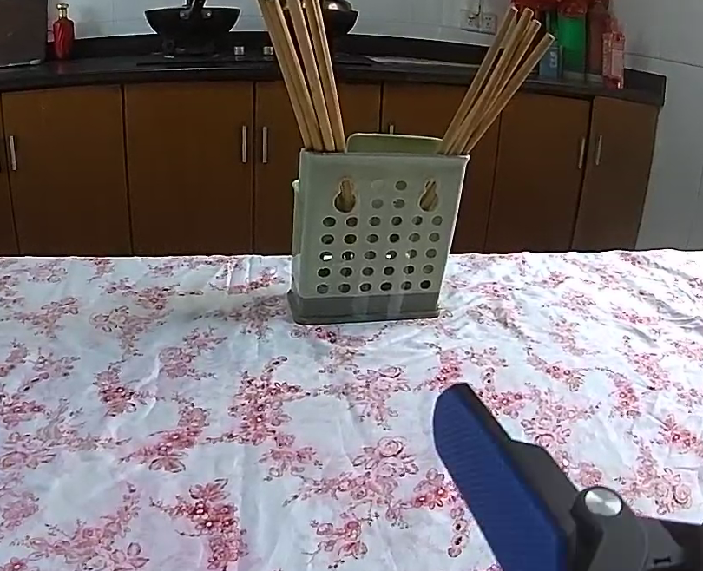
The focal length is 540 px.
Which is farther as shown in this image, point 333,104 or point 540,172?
point 540,172

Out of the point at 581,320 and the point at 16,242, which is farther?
the point at 16,242

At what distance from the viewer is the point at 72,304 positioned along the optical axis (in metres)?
0.42

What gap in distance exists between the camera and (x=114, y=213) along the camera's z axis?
147.5cm

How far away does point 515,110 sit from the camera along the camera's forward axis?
1.64 metres

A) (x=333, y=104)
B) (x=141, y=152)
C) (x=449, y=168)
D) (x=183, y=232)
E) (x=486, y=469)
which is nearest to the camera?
(x=486, y=469)

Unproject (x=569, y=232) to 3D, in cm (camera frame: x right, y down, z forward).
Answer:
(83.1, -18.0, 188.4)

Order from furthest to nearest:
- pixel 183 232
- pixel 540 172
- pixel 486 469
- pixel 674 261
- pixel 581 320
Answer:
pixel 540 172, pixel 183 232, pixel 674 261, pixel 581 320, pixel 486 469

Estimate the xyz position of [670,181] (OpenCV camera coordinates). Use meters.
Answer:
(1.269, -0.356, 1.779)

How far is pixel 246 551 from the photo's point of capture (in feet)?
0.76

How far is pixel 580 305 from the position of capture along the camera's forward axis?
0.52 metres

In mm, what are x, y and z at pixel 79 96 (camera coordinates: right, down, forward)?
(-754, -540, 1300)

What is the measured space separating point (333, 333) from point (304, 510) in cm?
18.6

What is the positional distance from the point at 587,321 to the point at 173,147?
1.28 meters

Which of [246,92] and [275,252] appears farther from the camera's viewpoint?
[275,252]

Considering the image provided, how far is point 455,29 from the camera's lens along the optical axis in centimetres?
202.8

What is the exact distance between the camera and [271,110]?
146.1 centimetres

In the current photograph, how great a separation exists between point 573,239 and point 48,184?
1.83 metres

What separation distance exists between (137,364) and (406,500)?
0.688 feet

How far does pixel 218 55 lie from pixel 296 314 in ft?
4.42

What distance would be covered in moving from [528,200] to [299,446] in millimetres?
1663

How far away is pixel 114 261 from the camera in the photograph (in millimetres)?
501

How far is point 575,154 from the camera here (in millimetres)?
1752
